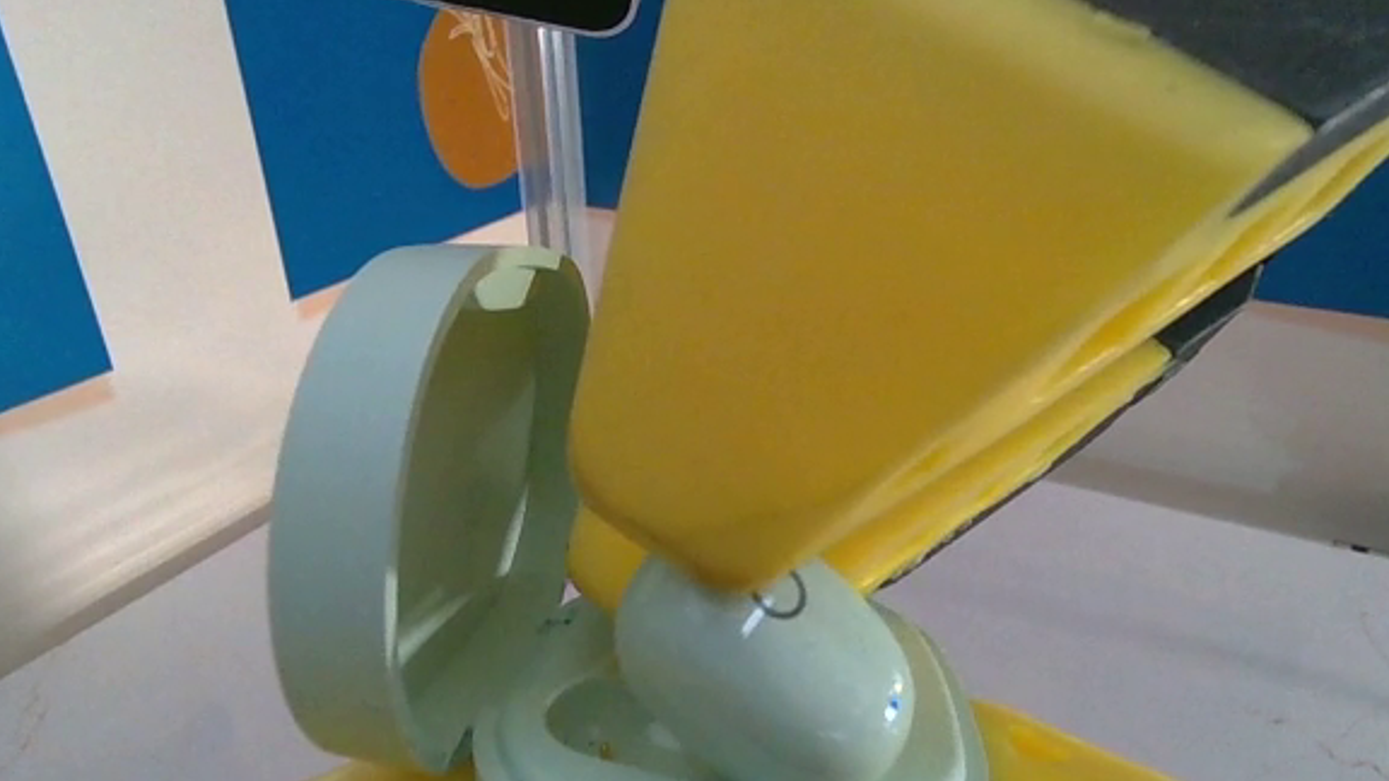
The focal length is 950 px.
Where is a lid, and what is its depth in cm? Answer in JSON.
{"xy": [420, 521], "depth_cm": 8.0}
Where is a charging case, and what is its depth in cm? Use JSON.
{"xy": [432, 649], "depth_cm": 7.9}
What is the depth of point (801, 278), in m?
0.051
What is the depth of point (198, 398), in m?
0.587
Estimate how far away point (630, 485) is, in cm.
5.6
